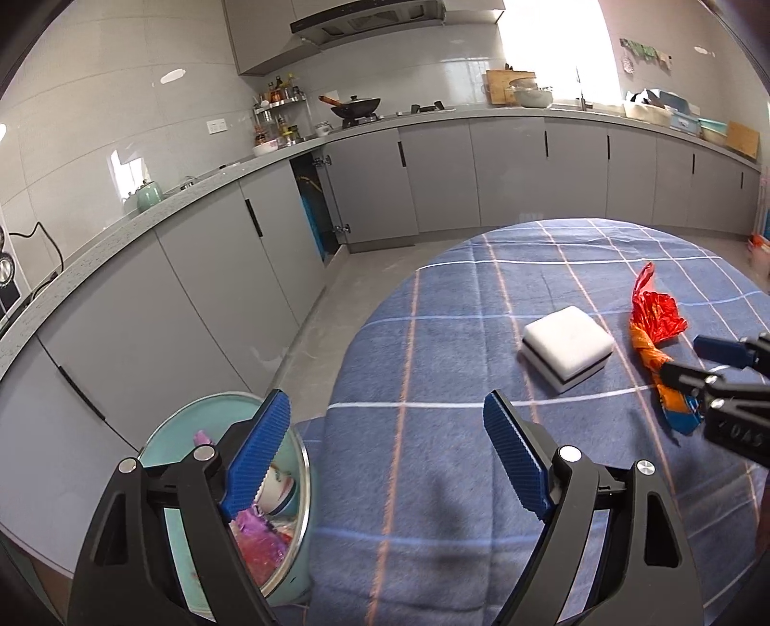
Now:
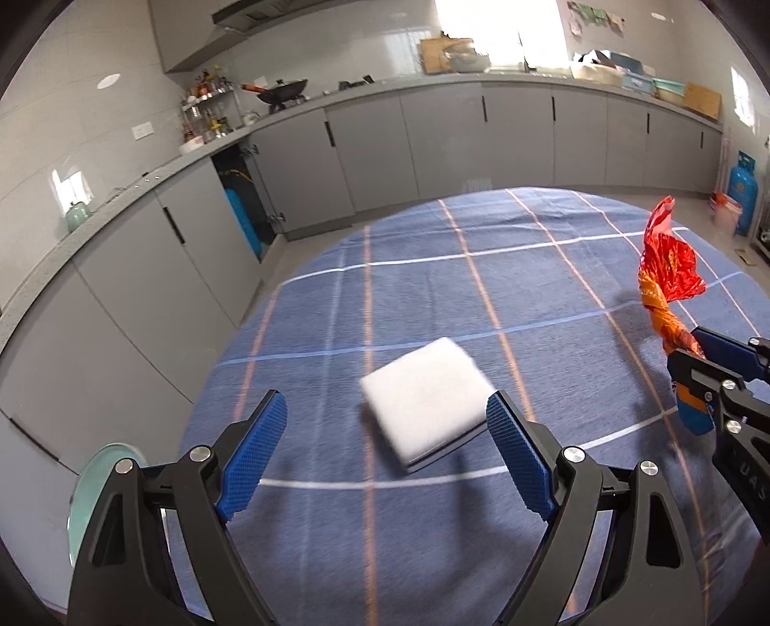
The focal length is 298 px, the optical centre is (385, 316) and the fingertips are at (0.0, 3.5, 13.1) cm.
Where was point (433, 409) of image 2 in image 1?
[579, 342]
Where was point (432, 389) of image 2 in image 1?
[576, 331]
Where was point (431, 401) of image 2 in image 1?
[576, 338]
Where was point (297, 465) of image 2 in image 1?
[475, 391]
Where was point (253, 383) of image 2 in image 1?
[418, 335]
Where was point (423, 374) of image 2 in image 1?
[566, 324]
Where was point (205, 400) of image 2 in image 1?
[367, 348]
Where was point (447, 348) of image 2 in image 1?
[576, 311]
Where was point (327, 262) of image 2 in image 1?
[458, 256]
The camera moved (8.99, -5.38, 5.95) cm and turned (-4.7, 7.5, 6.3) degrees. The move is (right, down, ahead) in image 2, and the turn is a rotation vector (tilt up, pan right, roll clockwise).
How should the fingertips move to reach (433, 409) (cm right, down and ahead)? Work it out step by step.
In image 1: (579, 342)
Lens distortion: significant, but it mostly cancels in the depth
Without the rotation = (579, 342) rotated by (4.7, -7.5, -6.3) degrees = (528, 299)
Shift in y = 299 − 409 = -110 px
Pixels from centre = 299 − 316 = -17 px
Depth = (focal length × move down − pixels from centre × move ahead) ÷ shift = (298 × (-5.38) − (-17) × 5.95) ÷ (-110) = (-1603.24 − (-101.15)) ÷ (-110) = -1502.09 ÷ (-110) = 13.7 cm
Right of the camera ≈ 2.3 cm
Down from the camera ≈ 4.4 cm
Offset = (right, down, depth) − fingertips = (2.3, 4.4, 13.7) − (0.0, 3.5, 13.1) = (2.3, 0.9, 0.6) cm
Is that point where the fingertips would close? maybe
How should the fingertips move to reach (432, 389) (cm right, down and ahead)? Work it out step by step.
In image 1: (576, 331)
Lens distortion: significant, but it mostly cancels in the depth
Without the rotation = (576, 331) rotated by (4.7, -7.5, -6.3) degrees = (524, 289)
Shift in y = 289 − 389 = -100 px
Pixels from centre = 289 − 316 = -27 px
Depth = (focal length × move down − pixels from centre × move ahead) ÷ shift = (298 × (-5.38) − (-27) × 5.95) ÷ (-100) = (-1603.24 − (-160.65)) ÷ (-100) = -1442.59 ÷ (-100) = 14.4 cm
Right of the camera = (x − centre x) × depth ÷ focal length = (432 − 385) × 14.4 ÷ 298 = 2.3 cm
Down from the camera = (y − centre y) × depth ÷ focal length = (389 − 316) × 14.4 ÷ 298 = 3.5 cm
Offset = (right, down, depth) − fingertips = (2.3, 3.5, 14.4) − (0.0, 3.5, 13.1) = (2.3, 0.0, 1.3) cm
Is that point where the fingertips would close? maybe
